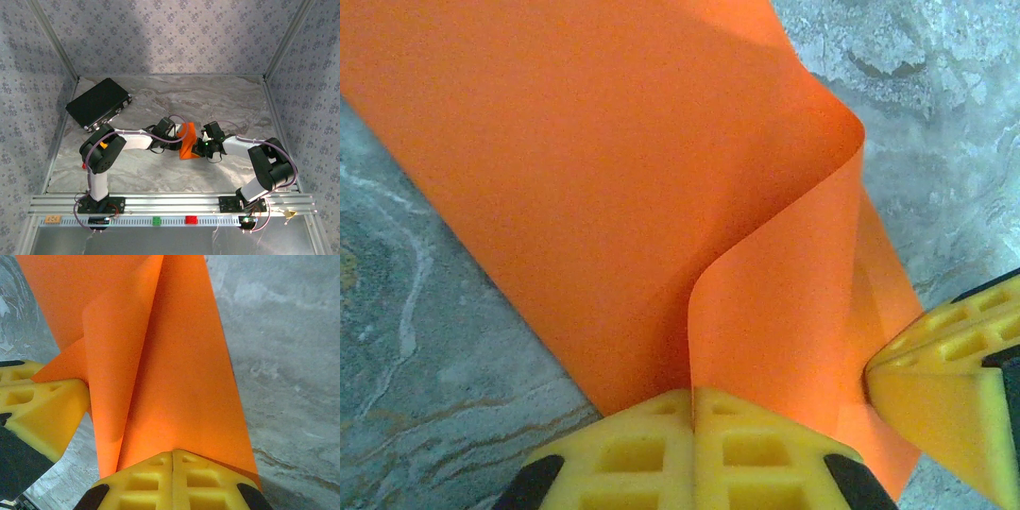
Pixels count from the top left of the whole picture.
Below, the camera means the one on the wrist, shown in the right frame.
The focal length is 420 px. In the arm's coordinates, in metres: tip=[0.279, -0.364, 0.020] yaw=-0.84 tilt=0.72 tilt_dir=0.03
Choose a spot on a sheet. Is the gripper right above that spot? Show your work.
Sheet: at (616, 179)
Where the gripper would land: (685, 409)
Gap right in the image: about -0.018 m
Gap up in the image: about 0.051 m
Image right, in the arm's axes = (cos(yaw), sin(yaw)) = (cos(-0.84), sin(-0.84)) = (0.667, -0.745)
Image up, in the arm's axes = (-sin(yaw), cos(yaw)) = (0.745, 0.667)
Move = gap right * image right + gap up * image up = -0.018 * (0.667, -0.745) + 0.051 * (0.745, 0.667) = (0.026, 0.047) m
Goal = tip + move = (0.279, -0.364) + (0.026, 0.047) = (0.305, -0.317) m
Distance to move = sqrt(0.026^2 + 0.047^2) = 0.054 m
Lined up (within 0.02 m)? 0.054 >= 0.02, so no
